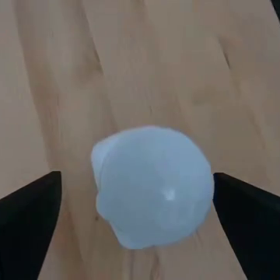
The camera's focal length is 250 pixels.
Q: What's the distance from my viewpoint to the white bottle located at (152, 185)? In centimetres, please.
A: Approx. 8.6 centimetres.
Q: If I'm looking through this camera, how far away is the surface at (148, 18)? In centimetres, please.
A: Approx. 19.0 centimetres.
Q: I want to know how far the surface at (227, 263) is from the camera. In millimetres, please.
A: Approx. 168 millimetres.
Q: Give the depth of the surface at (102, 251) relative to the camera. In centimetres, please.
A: Approx. 15.4 centimetres.
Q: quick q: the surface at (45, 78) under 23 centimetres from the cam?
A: Yes.
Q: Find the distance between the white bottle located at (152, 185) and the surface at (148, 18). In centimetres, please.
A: Approx. 14.9 centimetres.
